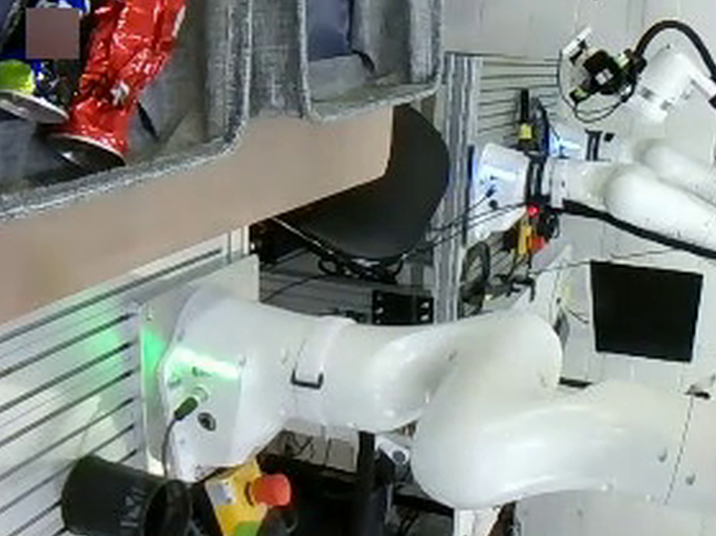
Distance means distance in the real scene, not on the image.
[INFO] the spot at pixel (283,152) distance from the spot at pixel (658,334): 2.3 meters
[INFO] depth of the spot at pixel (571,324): 3.0 meters
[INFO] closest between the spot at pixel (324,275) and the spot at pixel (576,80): The spot at pixel (576,80)
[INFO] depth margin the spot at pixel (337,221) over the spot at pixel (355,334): 0.7 meters
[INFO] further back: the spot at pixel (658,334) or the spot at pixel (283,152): The spot at pixel (658,334)
